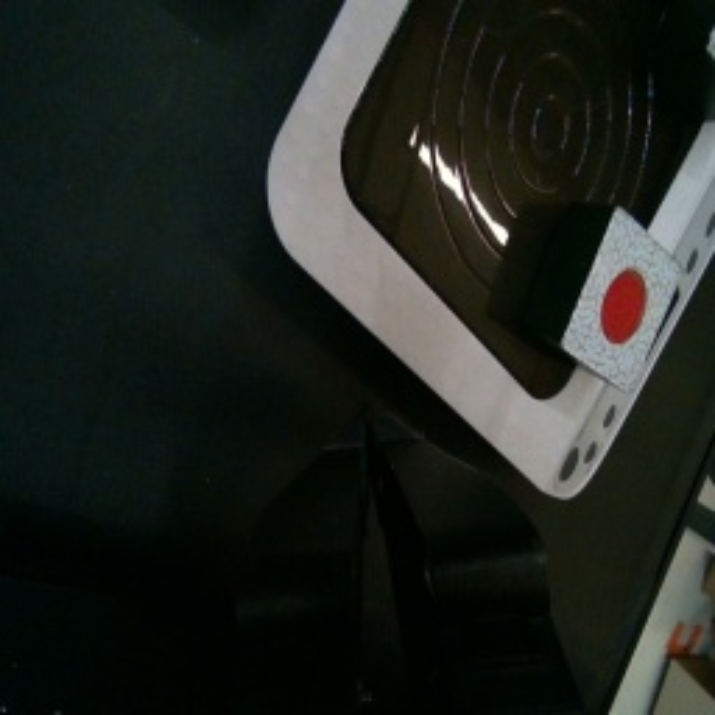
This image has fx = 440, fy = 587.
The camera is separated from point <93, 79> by 0.125 m.
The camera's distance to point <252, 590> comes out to 0.070 m.
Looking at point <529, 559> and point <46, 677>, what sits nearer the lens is point <529, 559>.
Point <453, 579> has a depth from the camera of 0.071 m.
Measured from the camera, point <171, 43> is 0.129 m away.
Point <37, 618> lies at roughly 0.135 m from the camera.
